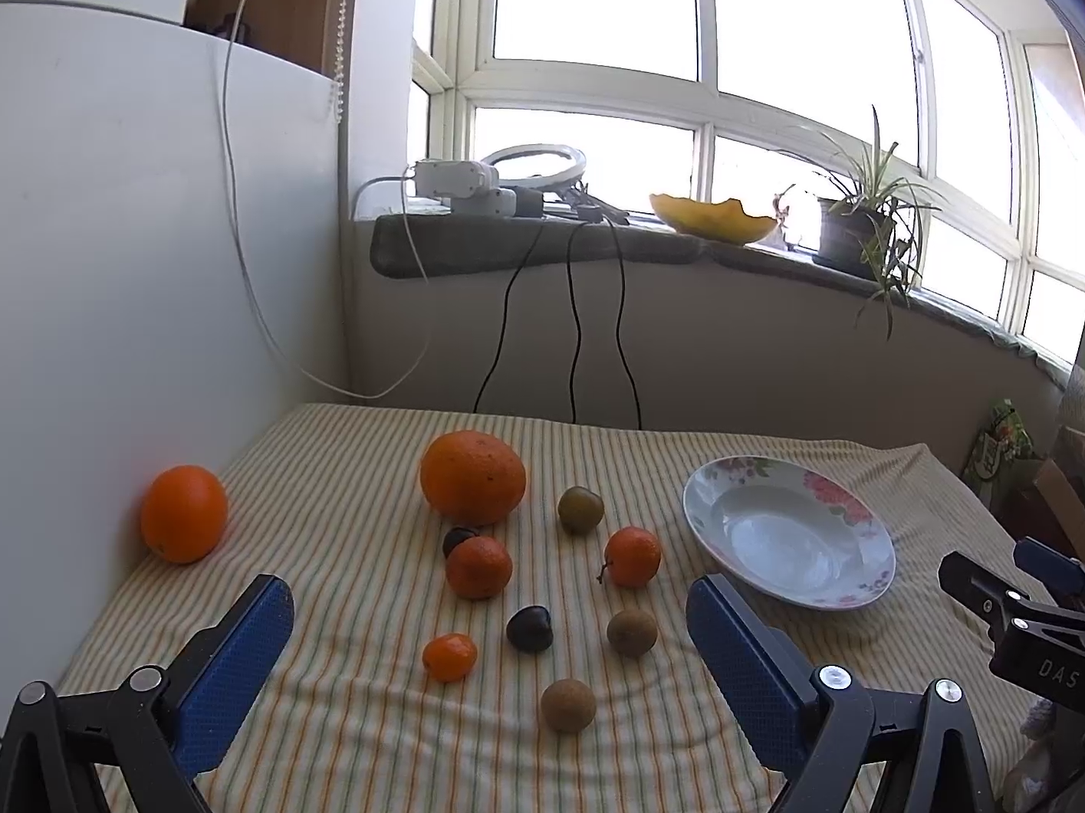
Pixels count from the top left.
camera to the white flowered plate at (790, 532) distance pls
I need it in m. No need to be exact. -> About 0.31 meters
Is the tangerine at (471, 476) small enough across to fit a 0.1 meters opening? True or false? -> True
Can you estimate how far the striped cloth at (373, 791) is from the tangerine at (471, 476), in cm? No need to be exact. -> About 20 centimeters
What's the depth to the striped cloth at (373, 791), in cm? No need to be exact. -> About 16 centimeters
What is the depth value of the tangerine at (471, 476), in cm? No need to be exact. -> About 31 centimeters
